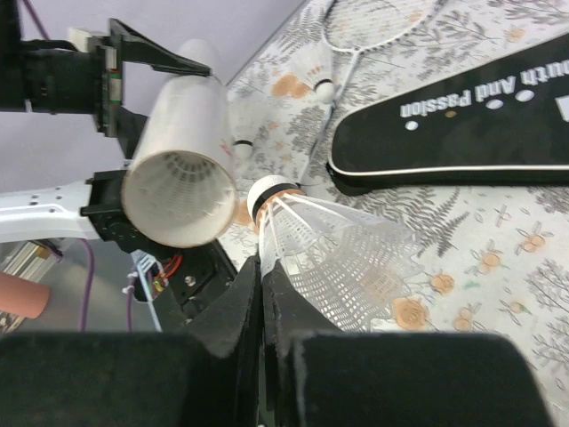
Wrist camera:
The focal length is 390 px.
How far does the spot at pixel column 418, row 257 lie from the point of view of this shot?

approximately 36.6 centimetres

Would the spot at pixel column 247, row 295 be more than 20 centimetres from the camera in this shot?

no

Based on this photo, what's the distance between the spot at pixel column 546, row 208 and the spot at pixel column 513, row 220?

approximately 2.5 centimetres

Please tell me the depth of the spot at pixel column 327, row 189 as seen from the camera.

approximately 46.0 centimetres

